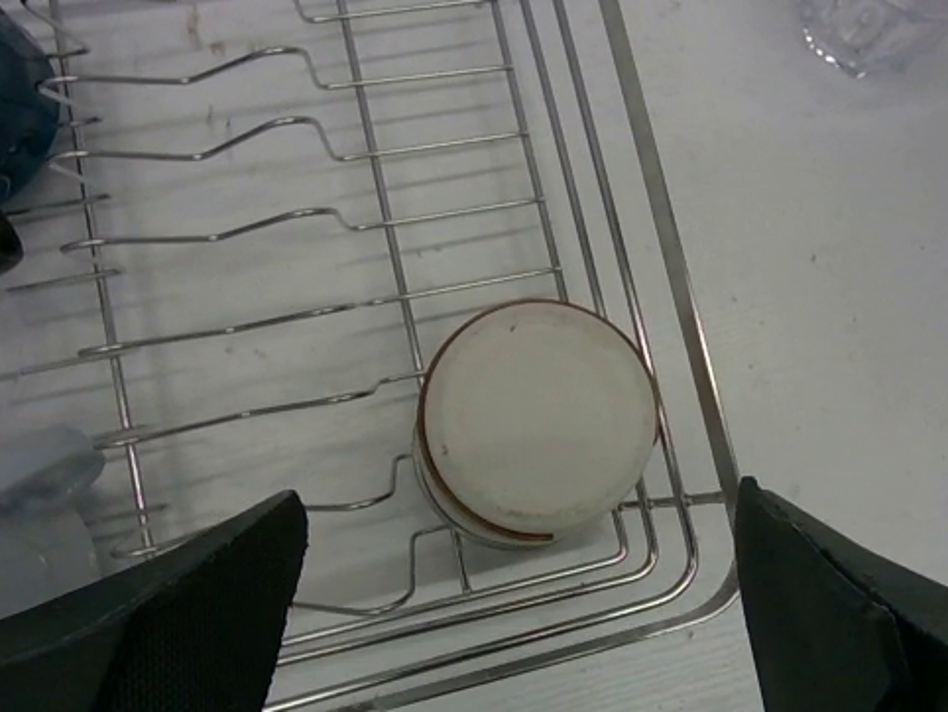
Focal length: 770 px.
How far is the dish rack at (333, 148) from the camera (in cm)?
31.9
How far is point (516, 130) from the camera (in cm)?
34.0
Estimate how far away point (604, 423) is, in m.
0.213
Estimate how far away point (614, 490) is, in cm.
21.1
